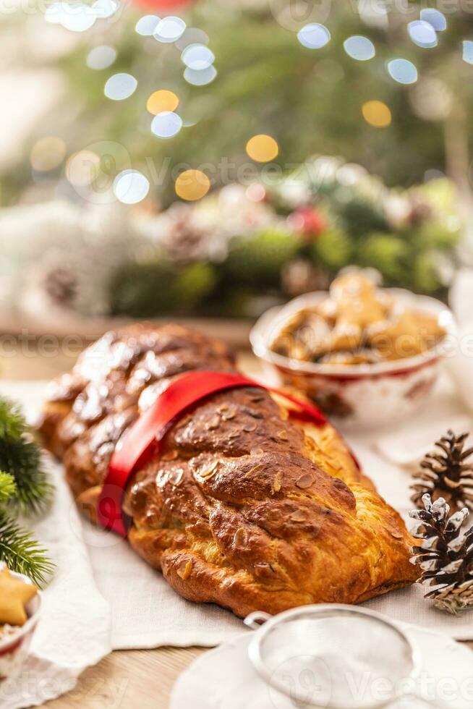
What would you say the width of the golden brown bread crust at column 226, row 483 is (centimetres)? I'd put it at 13.5 centimetres.
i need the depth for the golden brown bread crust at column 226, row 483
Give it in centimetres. Close to 79.9 centimetres.
